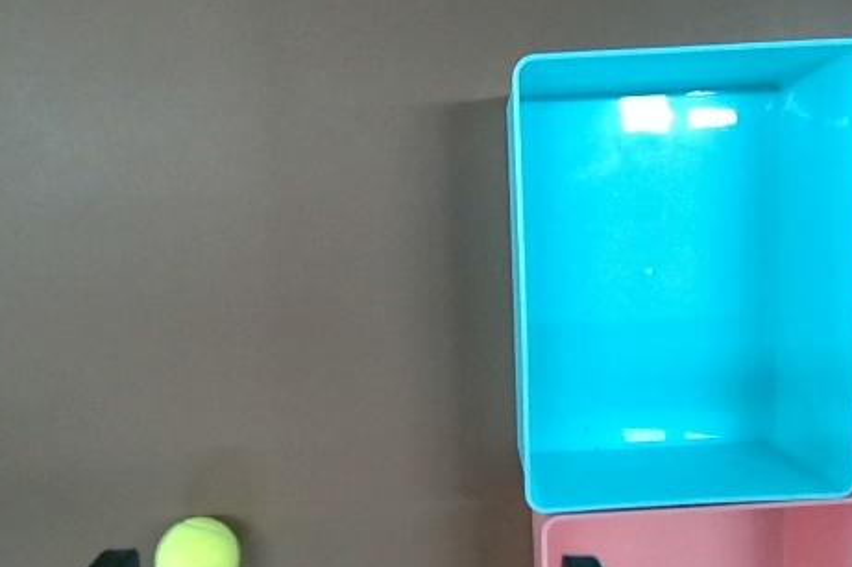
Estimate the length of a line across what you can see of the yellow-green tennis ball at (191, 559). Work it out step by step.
Physical size ≈ 6.7 cm
Opposite edges: (154, 559), (239, 559)
Size in the image = 239 - 154 = 85 px
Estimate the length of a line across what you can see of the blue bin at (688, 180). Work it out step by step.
Physical size ≈ 32.1 cm
Opposite edges: (688, 49), (702, 503)
Size in the image = √((702 - 688)² + (503 - 49)²) = 454 px
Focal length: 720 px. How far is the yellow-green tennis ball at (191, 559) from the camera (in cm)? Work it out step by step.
Distance = focal length · physical size / size in the image = 720 · 6.7 / 85 = 56.8 cm
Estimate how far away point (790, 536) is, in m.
0.60
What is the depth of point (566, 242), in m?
0.59
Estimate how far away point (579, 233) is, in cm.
58.6
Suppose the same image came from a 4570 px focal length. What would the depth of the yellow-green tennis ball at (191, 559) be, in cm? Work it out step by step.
Distance = focal length · physical size / size in the image = 4570 · 6.7 / 85 = 360.2 cm
